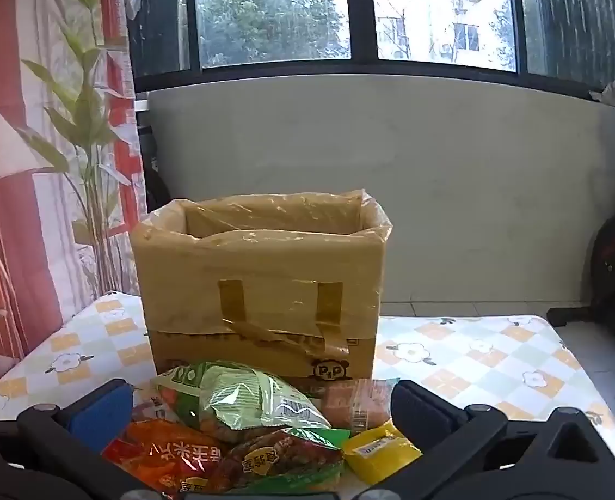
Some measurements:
Along the camera's viewing axis, the spot at 205,307 is 46.1 cm out.
From where the picture was taken, the spot at 582,184 is about 152.4 cm away.
The depth of the spot at 579,292 minus the depth of the spot at 95,54 comes out to 93.4 cm.
Seen from the camera, of the spot at 551,115 and the spot at 488,351 the further one is the spot at 551,115.
